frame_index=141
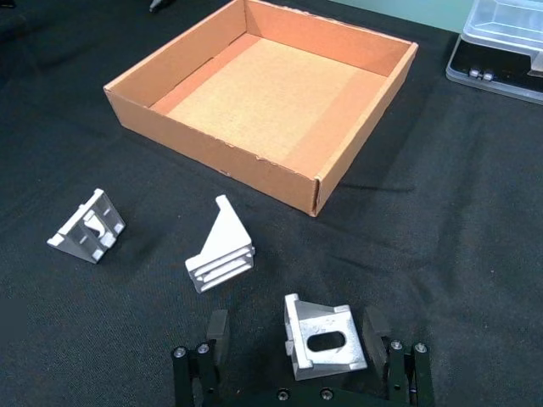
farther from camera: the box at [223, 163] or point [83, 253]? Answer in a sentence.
The box at [223, 163] is deeper.
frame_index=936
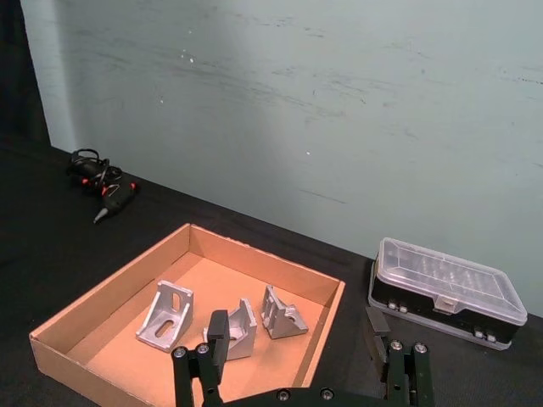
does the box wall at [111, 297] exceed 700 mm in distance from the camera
no
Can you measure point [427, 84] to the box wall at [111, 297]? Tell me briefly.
Straight line: 604 mm.
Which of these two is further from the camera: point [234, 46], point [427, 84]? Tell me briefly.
Looks like point [234, 46].
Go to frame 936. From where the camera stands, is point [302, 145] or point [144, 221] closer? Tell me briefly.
Going with point [144, 221].
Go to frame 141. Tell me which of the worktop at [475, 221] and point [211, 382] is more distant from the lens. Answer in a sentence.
It's the worktop at [475, 221].
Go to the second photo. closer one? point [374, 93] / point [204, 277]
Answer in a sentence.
Pretty sure it's point [204, 277].
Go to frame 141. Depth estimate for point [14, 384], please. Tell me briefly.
182 mm from the camera.
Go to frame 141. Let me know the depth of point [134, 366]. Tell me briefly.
Approximately 187 mm.
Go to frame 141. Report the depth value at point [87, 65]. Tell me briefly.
364 mm, roughly.
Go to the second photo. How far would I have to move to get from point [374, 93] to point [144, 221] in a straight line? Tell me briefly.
Looks like 479 mm.
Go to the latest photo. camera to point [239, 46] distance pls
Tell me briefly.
713 mm from the camera.
